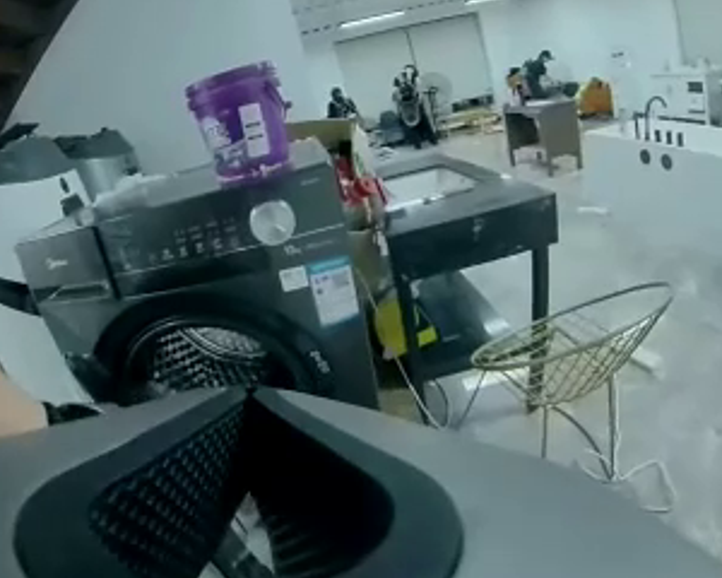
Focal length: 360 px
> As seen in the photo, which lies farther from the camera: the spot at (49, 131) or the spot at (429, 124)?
The spot at (429, 124)
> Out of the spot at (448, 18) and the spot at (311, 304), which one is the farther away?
The spot at (448, 18)
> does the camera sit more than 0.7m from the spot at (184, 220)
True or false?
False
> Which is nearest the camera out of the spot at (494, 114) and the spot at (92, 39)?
The spot at (92, 39)
